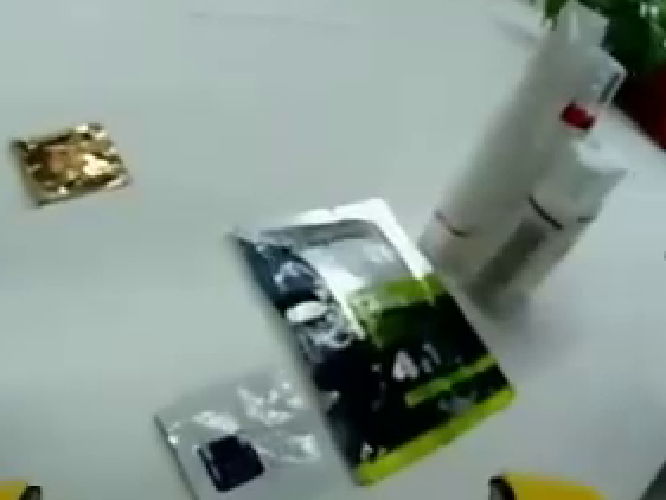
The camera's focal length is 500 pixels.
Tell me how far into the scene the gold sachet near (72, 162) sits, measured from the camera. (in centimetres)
Around 27.5 centimetres.
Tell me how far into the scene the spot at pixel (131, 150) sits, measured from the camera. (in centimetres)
Around 30.2 centimetres.
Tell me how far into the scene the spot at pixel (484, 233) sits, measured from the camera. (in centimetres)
Around 30.5 centimetres.
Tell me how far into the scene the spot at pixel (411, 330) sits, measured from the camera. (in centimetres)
Around 27.9 centimetres.
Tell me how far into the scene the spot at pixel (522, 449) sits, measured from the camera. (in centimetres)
Around 25.7 centimetres.
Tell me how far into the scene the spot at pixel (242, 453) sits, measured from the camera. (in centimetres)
Around 19.9 centimetres.
